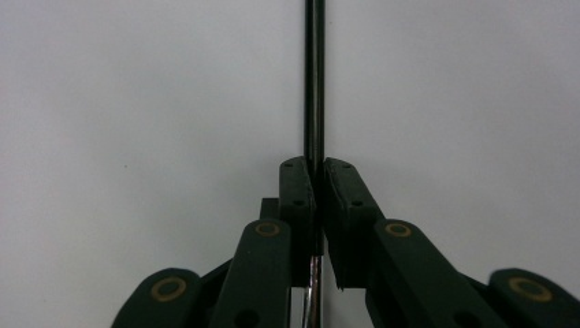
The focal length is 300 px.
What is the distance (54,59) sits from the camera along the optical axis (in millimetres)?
114

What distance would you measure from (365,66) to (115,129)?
98 millimetres

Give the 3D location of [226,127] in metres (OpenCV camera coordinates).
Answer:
(-0.024, -0.014, 0.112)

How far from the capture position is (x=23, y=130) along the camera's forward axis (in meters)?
0.114

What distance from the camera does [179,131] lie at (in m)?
0.112

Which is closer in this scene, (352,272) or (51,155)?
(352,272)

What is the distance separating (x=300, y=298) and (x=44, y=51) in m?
0.132

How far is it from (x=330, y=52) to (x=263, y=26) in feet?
0.089

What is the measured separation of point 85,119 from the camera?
0.371ft

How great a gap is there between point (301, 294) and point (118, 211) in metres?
0.075

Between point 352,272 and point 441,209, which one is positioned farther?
point 441,209

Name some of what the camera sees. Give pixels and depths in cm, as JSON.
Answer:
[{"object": "thin black stick", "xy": [313, 82], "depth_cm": 10.6}]

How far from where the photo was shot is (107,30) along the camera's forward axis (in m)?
0.113

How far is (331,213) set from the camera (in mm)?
81

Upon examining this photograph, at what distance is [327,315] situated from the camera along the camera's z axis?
0.308 ft

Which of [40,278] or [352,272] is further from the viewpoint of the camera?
[40,278]

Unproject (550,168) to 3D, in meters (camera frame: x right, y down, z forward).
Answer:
(0.096, 0.002, 0.108)

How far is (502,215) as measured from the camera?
108 mm
